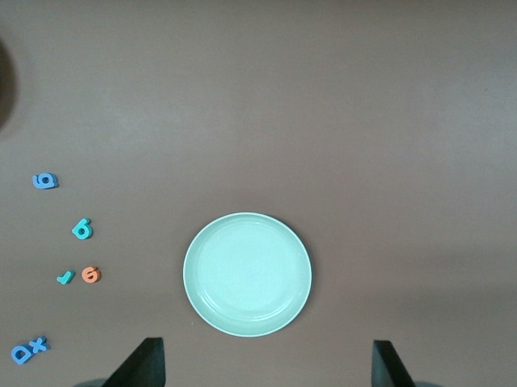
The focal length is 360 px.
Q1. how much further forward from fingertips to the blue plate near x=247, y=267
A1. 397 millimetres in the pointing direction.

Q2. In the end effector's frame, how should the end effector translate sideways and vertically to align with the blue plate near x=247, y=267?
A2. It's 61 millimetres left and 64 millimetres down.

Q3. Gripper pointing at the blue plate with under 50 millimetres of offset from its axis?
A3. No.

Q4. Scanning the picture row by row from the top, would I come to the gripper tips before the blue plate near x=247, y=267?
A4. No.

